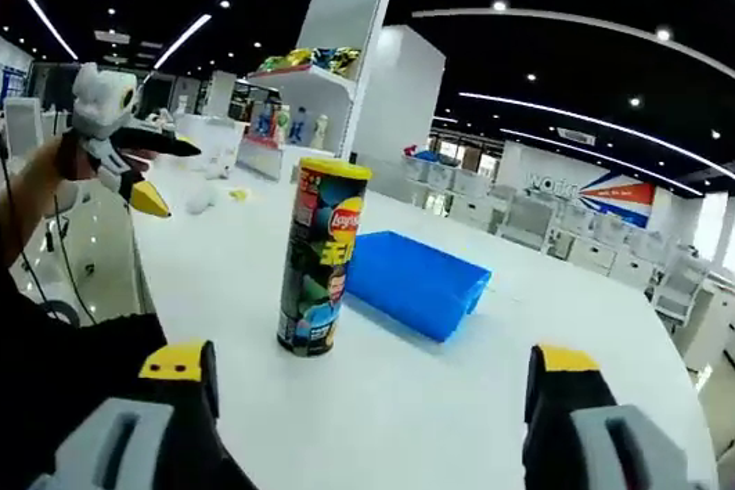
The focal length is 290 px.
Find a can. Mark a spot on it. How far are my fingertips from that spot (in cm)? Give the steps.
Where the fingertips would meet: pixel (394, 326), depth ≈ 12.8 cm
Can: pixel (330, 198), depth ≈ 24.8 cm
Ahead = object depth - fingertip depth = 24.8 - 12.8 = 12.0 cm
Right of the fingertips ≈ -4.5 cm
Down from the fingertips ≈ -6.3 cm
Total distance = √(ahead² + right² + down²) = √(12.0² + (-4.5)² + (-6.3)²) = 14.3 cm
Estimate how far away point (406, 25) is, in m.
2.962
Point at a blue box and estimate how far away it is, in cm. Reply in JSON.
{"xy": [413, 281], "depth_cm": 38.2}
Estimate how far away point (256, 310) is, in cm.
34.4
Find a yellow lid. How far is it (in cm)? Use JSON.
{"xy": [330, 165], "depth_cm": 24.8}
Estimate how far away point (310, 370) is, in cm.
26.7
